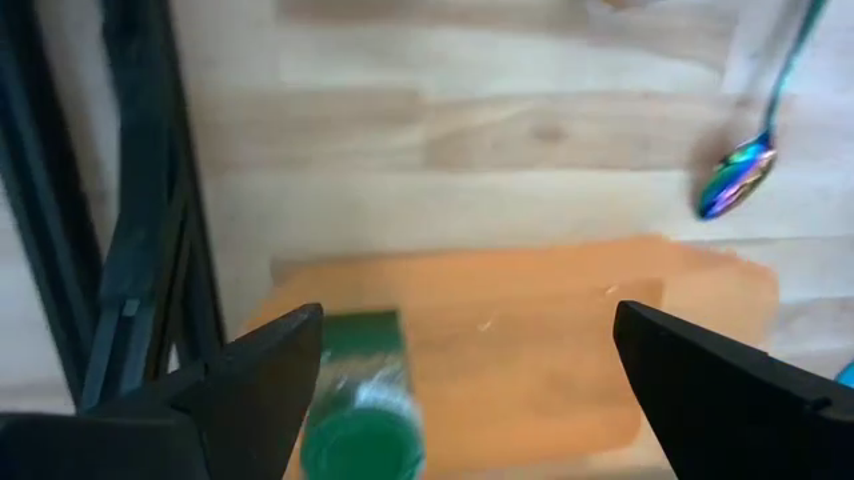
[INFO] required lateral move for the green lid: left
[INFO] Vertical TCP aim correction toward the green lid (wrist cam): down
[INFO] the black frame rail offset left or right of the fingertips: left: 5in
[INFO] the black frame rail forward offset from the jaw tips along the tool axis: 2in
